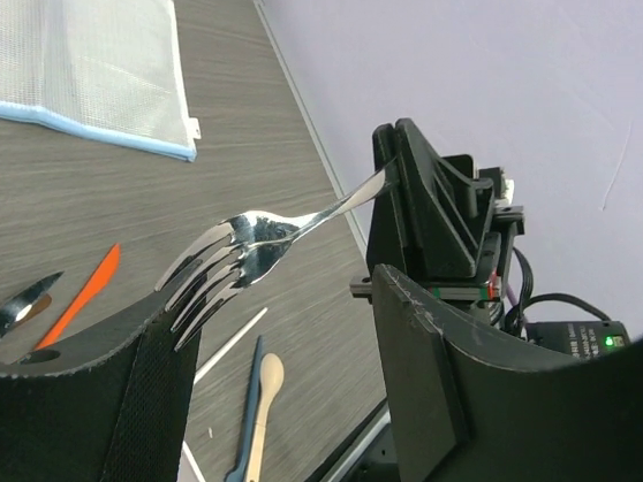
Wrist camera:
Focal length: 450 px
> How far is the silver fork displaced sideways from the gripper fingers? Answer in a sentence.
That's 1.1 cm left.
